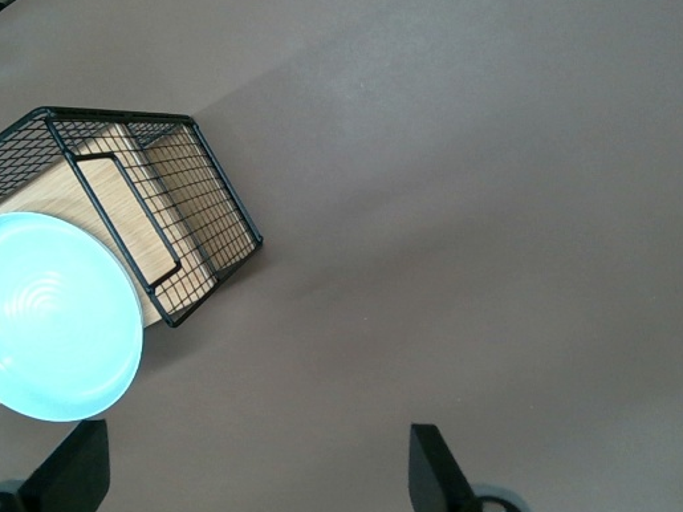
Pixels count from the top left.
Hey, is the plate at pixel (39, 301) within 200 mm of your fingertips right now? Answer yes or no.
No.
